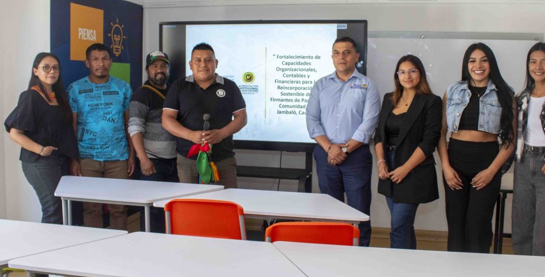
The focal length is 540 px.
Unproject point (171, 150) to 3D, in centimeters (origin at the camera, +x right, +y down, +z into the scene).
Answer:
(-77, 9, 417)

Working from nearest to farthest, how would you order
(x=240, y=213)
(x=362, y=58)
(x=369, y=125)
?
(x=240, y=213) → (x=369, y=125) → (x=362, y=58)

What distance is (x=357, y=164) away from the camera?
12.4 feet

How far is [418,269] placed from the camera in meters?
1.94

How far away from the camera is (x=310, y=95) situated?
396 cm

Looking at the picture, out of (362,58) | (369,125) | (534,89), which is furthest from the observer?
(362,58)

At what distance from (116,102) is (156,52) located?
511mm

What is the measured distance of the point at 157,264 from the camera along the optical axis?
196 cm

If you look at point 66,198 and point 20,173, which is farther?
point 20,173

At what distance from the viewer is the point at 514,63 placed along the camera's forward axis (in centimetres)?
465

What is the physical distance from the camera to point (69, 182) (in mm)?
3484

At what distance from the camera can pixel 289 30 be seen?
185 inches

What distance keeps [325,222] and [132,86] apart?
139 inches

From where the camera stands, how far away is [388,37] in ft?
15.9

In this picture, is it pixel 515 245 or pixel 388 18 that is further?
pixel 388 18

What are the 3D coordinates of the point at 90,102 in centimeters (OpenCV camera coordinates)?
(-134, -26, 406)

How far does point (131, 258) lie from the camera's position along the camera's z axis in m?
2.03

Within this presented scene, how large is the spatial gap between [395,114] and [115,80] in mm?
2154

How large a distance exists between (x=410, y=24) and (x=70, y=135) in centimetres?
300

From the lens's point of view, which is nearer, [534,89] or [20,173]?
[534,89]

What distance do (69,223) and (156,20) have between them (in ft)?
8.98

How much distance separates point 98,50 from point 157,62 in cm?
44

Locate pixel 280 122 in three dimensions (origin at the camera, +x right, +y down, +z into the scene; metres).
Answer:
(0.07, -0.14, 4.80)
